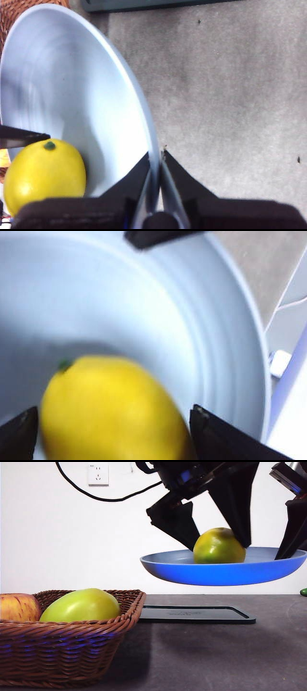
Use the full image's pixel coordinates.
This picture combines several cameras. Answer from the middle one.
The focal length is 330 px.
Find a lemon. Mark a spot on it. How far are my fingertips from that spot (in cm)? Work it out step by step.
Where the fingertips would meet: pixel (115, 416), depth ≈ 13.3 cm
Lemon: pixel (117, 444), depth ≈ 11.0 cm
Forward = object depth - fingertip depth = 11.0 - 13.3 = -2.3 cm
Right of the fingertips ≈ 0.1 cm
Down from the fingertips ≈ 0.5 cm
Straight-line distance = √(forward² + right² + down²) = √((-2.3)² + 0.1² + 0.5²) = 2.4 cm
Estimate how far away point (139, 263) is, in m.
0.192
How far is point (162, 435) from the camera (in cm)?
11.3
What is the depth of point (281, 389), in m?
0.289
